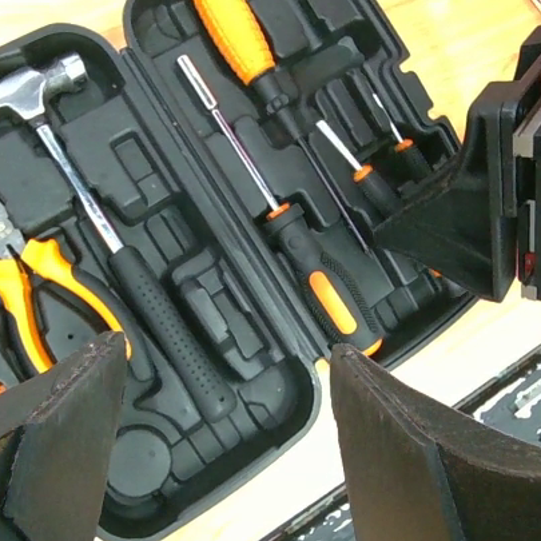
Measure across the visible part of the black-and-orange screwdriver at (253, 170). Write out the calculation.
True size ~ 19.9 cm
Edges: (182, 55), (369, 355)
Size in the image = sqrt((369 - 182)**2 + (355 - 55)**2) = 354 px
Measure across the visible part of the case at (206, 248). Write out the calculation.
True size ~ 24.4 cm
Edges: (70, 26), (312, 420)
Size in the image = sqrt((312 - 70)**2 + (420 - 26)**2) = 462 px
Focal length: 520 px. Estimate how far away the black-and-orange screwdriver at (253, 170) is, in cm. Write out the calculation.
Depth = focal length * true size / size in the image = 520 * 19.9 / 354 = 29.2 cm
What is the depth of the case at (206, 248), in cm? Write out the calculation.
Depth = focal length * true size / size in the image = 520 * 24.4 / 462 = 27.5 cm
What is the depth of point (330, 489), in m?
0.321
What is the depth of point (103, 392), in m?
0.122
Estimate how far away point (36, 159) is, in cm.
26.5
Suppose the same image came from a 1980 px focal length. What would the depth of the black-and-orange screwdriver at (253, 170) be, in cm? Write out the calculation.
Depth = focal length * true size / size in the image = 1980 * 19.9 / 354 = 111.3 cm
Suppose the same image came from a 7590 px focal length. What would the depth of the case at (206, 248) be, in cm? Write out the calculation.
Depth = focal length * true size / size in the image = 7590 * 24.4 / 462 = 400.9 cm
